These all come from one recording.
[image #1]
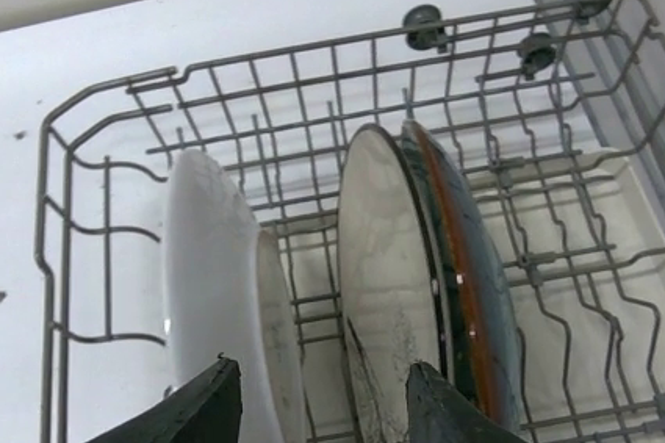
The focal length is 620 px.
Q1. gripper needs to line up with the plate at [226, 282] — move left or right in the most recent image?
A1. Left

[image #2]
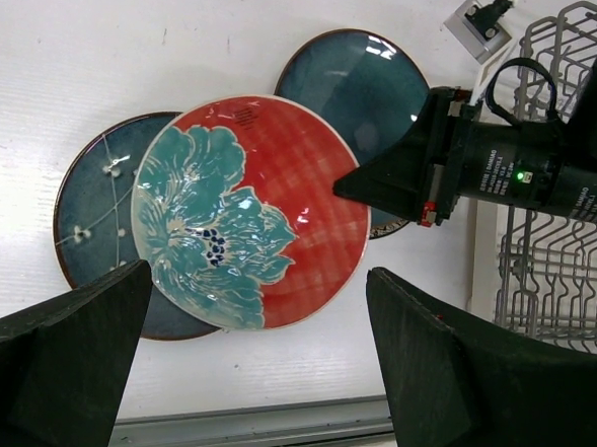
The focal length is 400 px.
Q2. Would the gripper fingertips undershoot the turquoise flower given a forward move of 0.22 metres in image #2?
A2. Nope

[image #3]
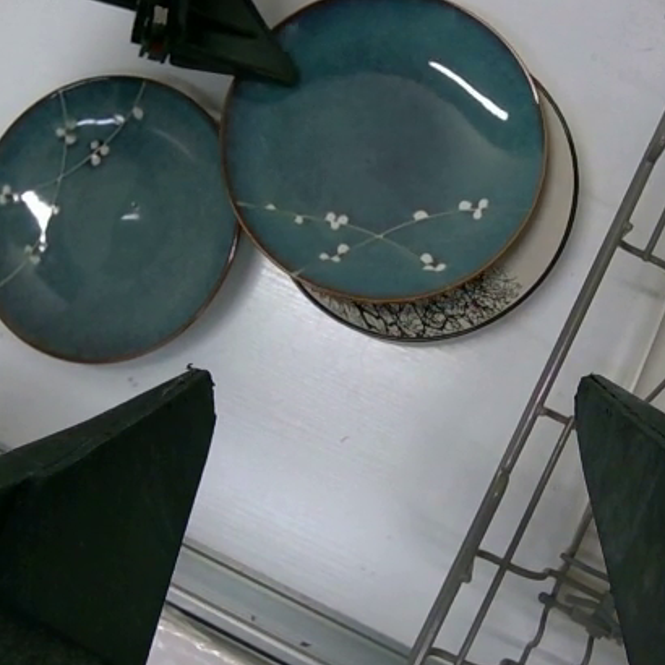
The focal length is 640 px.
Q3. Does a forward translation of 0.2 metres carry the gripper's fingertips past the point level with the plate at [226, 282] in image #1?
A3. Yep

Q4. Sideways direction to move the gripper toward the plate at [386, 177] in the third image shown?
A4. Left

